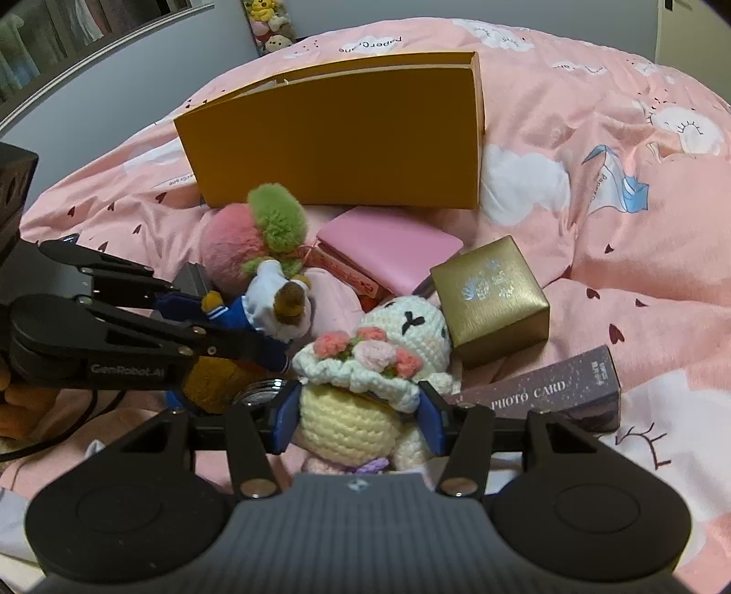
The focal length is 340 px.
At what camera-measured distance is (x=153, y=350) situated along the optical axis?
0.12 meters

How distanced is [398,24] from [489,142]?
0.72 metres

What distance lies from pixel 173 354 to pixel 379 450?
0.10m

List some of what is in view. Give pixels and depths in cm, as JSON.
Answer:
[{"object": "white crochet bunny", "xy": [366, 366], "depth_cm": 12.3}, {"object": "dark photo card box", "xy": [548, 393], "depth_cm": 12.7}, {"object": "fluffy pink peach plush", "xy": [224, 242], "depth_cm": 24.2}, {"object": "pink wallet", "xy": [393, 247], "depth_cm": 26.3}, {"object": "gold box", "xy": [494, 302], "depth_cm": 18.3}, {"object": "open orange box", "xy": [338, 137], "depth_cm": 25.7}]

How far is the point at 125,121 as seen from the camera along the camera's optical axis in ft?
3.79

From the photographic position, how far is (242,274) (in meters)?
0.24

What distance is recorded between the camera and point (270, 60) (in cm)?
86.1

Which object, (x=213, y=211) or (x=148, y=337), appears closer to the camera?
(x=148, y=337)

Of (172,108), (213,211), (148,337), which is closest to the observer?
(148,337)

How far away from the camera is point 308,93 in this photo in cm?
23.3

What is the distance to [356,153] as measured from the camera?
0.26 m

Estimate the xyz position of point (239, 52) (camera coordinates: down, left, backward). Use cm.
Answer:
(-166.2, 77.9, -167.1)

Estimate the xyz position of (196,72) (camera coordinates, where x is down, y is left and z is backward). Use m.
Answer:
(-1.330, 0.919, -1.436)

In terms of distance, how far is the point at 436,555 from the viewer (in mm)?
40

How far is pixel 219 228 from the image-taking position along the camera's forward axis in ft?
0.81

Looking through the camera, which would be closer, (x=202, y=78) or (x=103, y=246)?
(x=103, y=246)

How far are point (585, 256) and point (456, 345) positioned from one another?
16.1 centimetres

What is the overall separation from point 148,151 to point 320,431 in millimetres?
533
